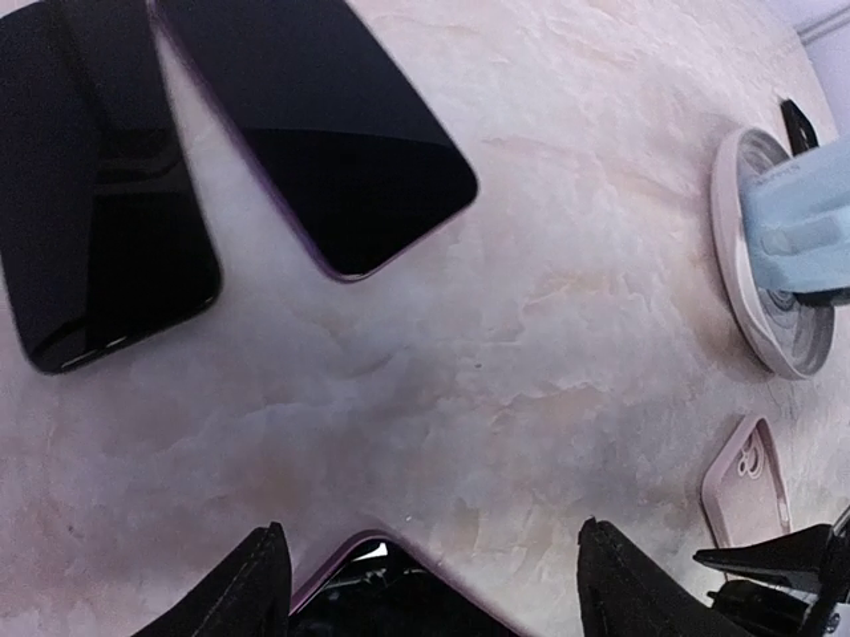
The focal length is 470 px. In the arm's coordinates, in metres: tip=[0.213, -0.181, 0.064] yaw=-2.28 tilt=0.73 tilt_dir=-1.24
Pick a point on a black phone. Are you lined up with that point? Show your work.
Black phone: pixel (98, 199)
Where the gripper would land, going straight down: (357, 499)
Error right in the picture ≈ -0.089 m
Error up in the picture ≈ 0.093 m
Picture right, in the arm's axes = (cos(yaw), sin(yaw)) = (cos(-2.28), sin(-2.28)) = (-0.651, -0.759)
Picture up, in the arm's axes = (-sin(yaw), cos(yaw)) = (0.759, -0.651)
Move = error right × picture right + error up × picture up = -0.089 × (-0.651, -0.759) + 0.093 × (0.759, -0.651) = (0.129, 0.007) m
New position = tip + move = (0.213, -0.181) + (0.129, 0.007) = (0.342, -0.174) m
Length of the move = √(0.129² + 0.007²) = 0.129 m
Lined up (within 0.02 m)? 0.129 ≥ 0.02, so no
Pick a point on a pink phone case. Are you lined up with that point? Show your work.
Pink phone case: pixel (751, 478)
Where the gripper would land, going straight down: (357, 499)
Error right in the picture ≈ 0.248 m
Error up in the picture ≈ -0.031 m, after correcting for the viewing angle (in raw pixels, the point is above the landing spot)
Picture right, in the arm's axes = (cos(yaw), sin(yaw)) = (cos(-2.28), sin(-2.28)) = (-0.651, -0.759)
Picture up, in the arm's axes = (-sin(yaw), cos(yaw)) = (0.759, -0.651)
Move = error right × picture right + error up × picture up = 0.248 × (-0.651, -0.759) + (-0.031) × (0.759, -0.651) = (-0.185, -0.168) m
New position = tip + move = (0.213, -0.181) + (-0.185, -0.168) = (0.028, -0.349) m
Length of the move = √((-0.185)² + (-0.168)²) = 0.250 m
Lined up (within 0.02 m)? 0.250 ≥ 0.02, so no
